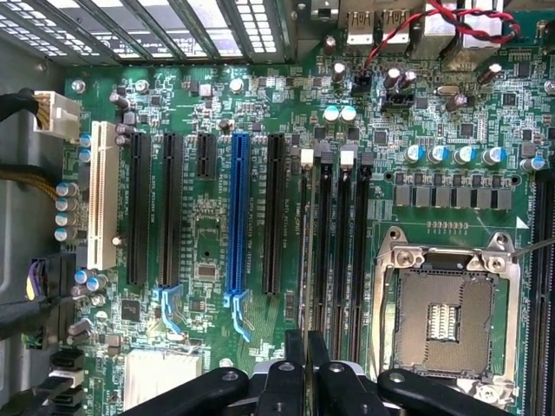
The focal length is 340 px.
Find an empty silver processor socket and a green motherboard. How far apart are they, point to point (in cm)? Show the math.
Empty silver processor socket: at (447, 316), depth ≈ 18.7 cm
Green motherboard: at (209, 235), depth ≈ 20.4 cm
Gap across the image ≈ 14.1 cm
Depth gap = 20.4 − 18.7 = 1.7 cm
Straight-line distance = √(gap across the image² + depth gap²) = √(14.1² + 1.7²) = 14.2 cm
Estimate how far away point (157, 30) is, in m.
0.17
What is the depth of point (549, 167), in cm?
18.0
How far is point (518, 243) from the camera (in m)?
0.18
